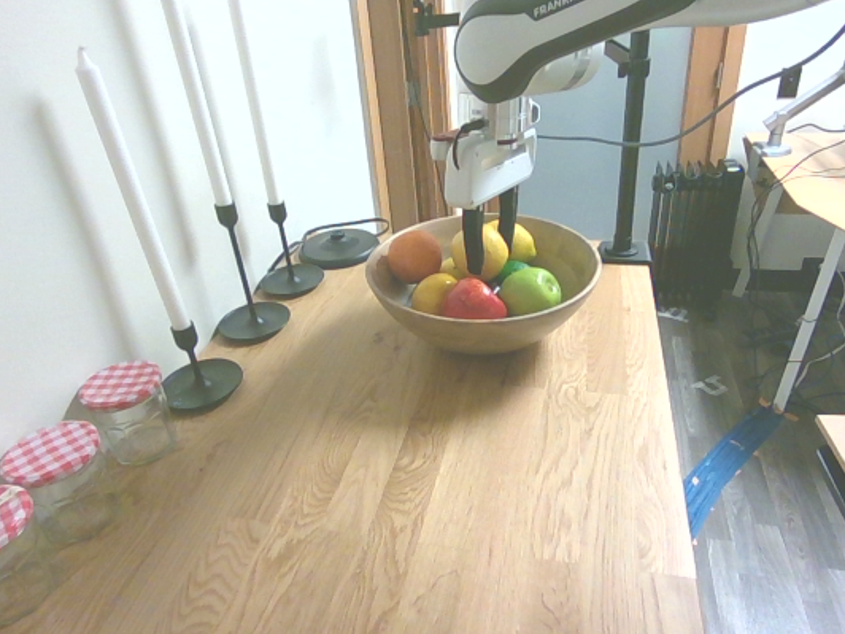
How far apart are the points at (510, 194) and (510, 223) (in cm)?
4.0
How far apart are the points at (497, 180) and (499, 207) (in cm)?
8.5
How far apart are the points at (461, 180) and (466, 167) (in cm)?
1.6
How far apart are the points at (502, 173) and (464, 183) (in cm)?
9.2
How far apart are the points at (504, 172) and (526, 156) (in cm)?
7.3
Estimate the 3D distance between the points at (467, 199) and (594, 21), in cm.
24.8
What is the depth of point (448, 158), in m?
0.730
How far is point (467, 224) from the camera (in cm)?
79.1
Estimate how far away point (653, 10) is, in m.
0.514
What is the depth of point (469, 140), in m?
0.732
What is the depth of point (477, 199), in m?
0.748
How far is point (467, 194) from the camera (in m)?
0.729
